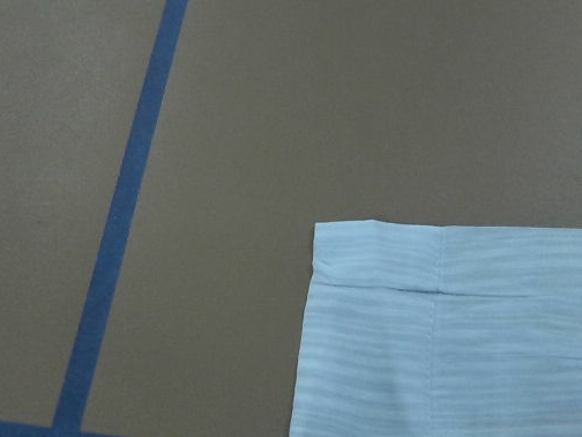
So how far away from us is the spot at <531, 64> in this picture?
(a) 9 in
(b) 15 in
a
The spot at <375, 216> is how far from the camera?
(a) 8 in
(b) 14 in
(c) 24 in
a
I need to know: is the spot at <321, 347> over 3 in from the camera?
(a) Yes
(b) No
a
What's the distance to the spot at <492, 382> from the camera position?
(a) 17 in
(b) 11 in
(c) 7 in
c
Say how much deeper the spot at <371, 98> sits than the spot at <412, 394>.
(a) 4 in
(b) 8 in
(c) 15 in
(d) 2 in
d
